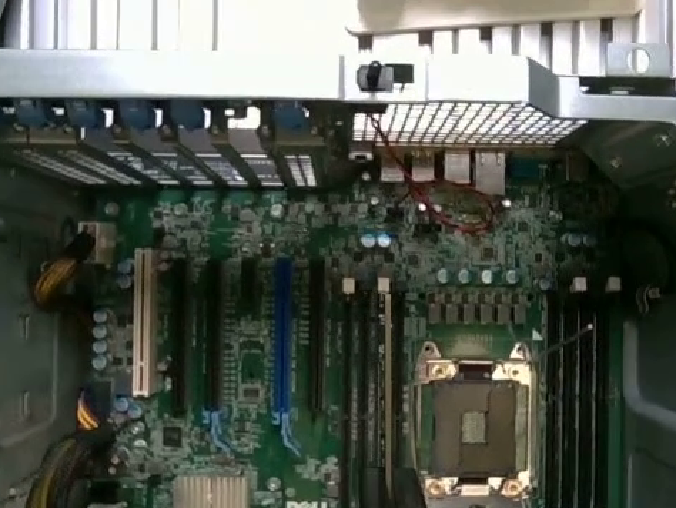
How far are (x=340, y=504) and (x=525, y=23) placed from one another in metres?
0.332

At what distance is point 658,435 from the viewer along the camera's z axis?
0.304 m

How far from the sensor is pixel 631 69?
21.2cm

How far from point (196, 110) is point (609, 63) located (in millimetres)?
160

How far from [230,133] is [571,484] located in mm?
285

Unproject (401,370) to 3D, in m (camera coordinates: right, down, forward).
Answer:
(0.039, 0.071, 0.341)

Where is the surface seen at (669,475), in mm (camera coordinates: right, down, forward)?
(179, 120, 292)

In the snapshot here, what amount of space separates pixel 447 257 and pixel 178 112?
7.33 inches

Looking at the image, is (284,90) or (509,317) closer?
(284,90)

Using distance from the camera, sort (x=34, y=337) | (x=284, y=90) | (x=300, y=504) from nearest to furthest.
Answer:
(x=284, y=90)
(x=34, y=337)
(x=300, y=504)

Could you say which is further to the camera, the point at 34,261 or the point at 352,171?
the point at 352,171

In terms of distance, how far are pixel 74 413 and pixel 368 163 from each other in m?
0.230

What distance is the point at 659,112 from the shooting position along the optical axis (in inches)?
8.31

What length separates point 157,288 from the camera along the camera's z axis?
34.3 cm

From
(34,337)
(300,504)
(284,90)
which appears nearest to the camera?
(284,90)

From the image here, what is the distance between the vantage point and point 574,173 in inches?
12.70

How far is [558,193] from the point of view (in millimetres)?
348

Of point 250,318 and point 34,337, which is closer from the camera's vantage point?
point 34,337

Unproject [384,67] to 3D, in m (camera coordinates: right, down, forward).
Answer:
(0.016, -0.064, 0.197)

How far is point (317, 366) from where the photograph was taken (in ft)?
1.094

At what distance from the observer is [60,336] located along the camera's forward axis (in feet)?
1.041

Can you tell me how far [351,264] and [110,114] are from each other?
0.163 m

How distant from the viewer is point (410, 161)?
1.098ft
